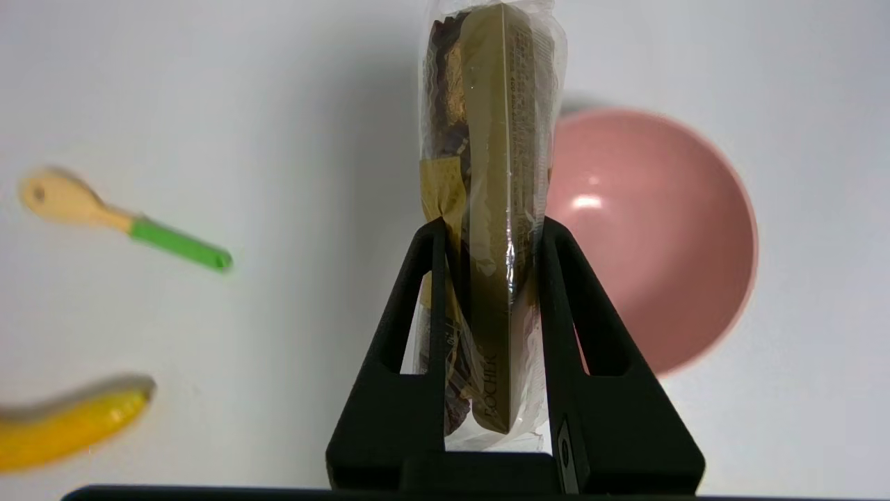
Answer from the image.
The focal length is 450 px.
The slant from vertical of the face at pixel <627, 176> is 41°.
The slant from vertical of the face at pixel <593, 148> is 27°.
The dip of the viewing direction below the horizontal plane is 83°.
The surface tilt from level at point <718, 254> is 70°.
